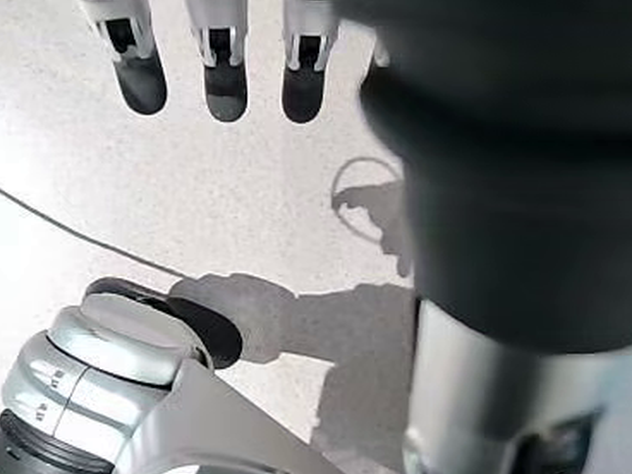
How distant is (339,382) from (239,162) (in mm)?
311

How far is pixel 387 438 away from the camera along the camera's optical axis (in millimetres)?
698

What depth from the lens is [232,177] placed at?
65.0cm

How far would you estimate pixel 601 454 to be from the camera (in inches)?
24.94

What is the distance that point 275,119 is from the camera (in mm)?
674

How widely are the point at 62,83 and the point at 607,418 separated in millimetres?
743

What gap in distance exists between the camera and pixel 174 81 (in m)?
0.630

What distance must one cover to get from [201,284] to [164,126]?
19.7 centimetres

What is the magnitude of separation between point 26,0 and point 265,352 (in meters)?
0.491

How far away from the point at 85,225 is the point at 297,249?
0.262 metres

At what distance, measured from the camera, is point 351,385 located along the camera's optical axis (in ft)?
2.254

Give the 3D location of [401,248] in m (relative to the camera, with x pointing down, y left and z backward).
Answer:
(0.015, -0.111, -0.724)

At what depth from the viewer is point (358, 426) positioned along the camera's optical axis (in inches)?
27.01

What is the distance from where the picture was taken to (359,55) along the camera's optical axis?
2.306 feet

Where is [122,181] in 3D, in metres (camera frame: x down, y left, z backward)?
(-0.067, 0.230, -0.600)

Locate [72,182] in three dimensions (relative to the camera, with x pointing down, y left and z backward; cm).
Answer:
(-6.3, 28.1, -57.9)

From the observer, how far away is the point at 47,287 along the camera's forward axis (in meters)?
0.558

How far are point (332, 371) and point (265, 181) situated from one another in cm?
26.1
